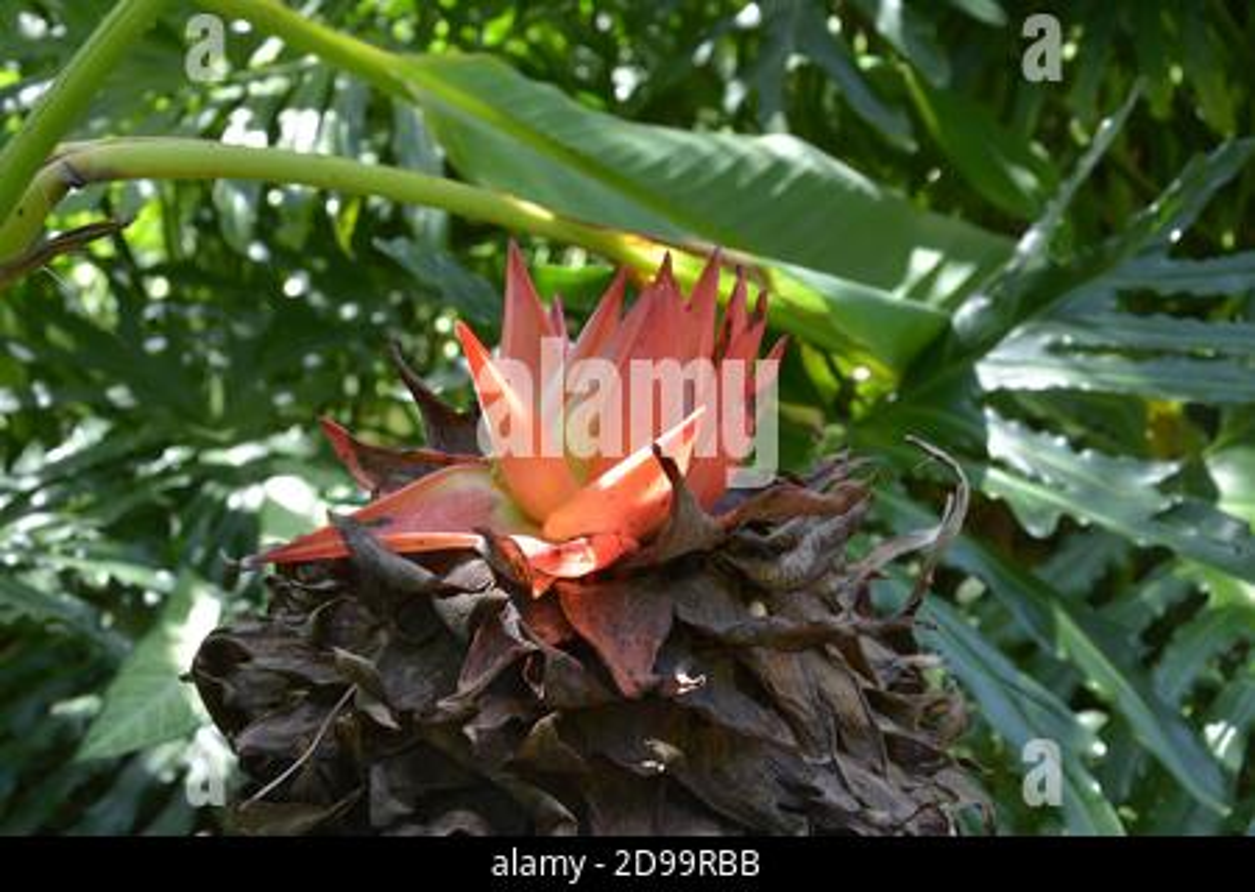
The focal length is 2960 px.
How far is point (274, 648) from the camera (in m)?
0.723
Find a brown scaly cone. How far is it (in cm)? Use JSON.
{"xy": [595, 684], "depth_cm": 67.7}
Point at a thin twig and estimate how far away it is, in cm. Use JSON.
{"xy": [305, 754], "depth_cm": 69.5}
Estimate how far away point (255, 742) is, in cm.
70.6
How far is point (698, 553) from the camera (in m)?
0.699
